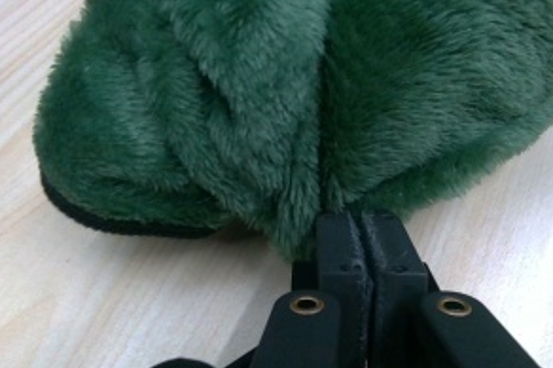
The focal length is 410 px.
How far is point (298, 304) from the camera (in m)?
0.07
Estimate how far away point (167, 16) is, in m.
0.09
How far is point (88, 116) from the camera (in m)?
0.10
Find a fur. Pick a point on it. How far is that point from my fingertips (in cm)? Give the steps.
Where the fingertips would meet: pixel (353, 241), depth ≈ 11.4 cm
Fur: pixel (315, 109), depth ≈ 10.0 cm
Ahead = object depth - fingertip depth = 10.0 - 11.4 = -1.4 cm
Right of the fingertips ≈ -1.0 cm
Down from the fingertips ≈ -3.3 cm
Straight-line distance = √(ahead² + right² + down²) = √((-1.4)² + (-1.0)² + (-3.3)²) = 3.7 cm
